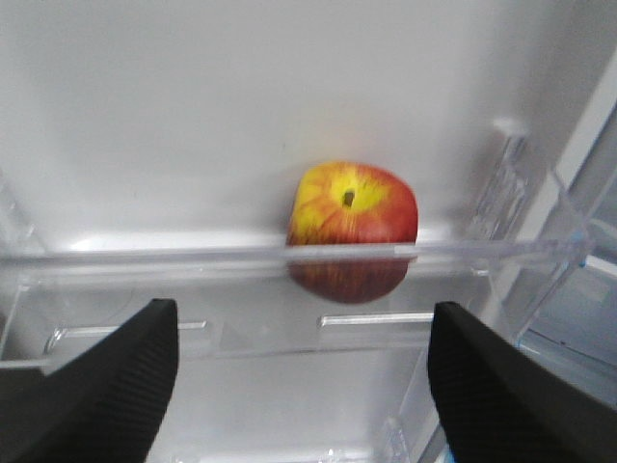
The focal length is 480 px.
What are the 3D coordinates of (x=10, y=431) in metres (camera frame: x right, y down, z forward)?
(-0.040, 0.028, 0.063)

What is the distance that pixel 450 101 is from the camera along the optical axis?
0.245 m

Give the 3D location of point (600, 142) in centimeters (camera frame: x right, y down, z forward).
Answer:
(12.9, -3.5, 21.4)

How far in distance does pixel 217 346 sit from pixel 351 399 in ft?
0.842

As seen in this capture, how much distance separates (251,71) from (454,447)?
180mm

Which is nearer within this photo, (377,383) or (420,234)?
(420,234)

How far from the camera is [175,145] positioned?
0.249 m

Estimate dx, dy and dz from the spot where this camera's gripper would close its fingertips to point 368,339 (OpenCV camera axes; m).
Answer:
(0.032, 0.036, 0.144)

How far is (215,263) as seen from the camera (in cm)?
25.9

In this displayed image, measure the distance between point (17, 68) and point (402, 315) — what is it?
0.755 ft

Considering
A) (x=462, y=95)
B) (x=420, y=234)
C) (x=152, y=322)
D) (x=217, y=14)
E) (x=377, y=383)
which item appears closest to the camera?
(x=152, y=322)

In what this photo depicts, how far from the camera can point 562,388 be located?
3.21 inches

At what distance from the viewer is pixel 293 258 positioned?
0.771 feet

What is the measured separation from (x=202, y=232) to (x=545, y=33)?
21.1 centimetres

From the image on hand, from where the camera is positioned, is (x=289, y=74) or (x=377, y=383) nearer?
(x=289, y=74)

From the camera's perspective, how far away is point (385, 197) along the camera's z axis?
252mm

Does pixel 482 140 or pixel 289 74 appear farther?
pixel 482 140

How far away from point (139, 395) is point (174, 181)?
0.184m

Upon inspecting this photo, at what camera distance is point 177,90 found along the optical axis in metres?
0.228

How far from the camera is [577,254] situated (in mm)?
219

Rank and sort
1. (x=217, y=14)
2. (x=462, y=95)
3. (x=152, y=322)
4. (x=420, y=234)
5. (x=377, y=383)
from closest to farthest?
(x=152, y=322) → (x=217, y=14) → (x=462, y=95) → (x=420, y=234) → (x=377, y=383)

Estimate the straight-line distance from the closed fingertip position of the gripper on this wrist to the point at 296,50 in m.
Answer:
0.148

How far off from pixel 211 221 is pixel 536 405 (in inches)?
9.19

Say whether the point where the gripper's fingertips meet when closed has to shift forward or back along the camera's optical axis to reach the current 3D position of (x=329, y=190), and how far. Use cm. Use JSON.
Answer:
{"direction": "forward", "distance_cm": 12.8}

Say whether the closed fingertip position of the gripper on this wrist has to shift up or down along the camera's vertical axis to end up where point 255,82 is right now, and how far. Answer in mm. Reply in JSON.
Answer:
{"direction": "up", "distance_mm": 97}

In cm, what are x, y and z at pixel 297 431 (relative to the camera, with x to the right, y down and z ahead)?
(-1.4, 21.9, 49.7)

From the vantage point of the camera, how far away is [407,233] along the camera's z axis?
24.9cm
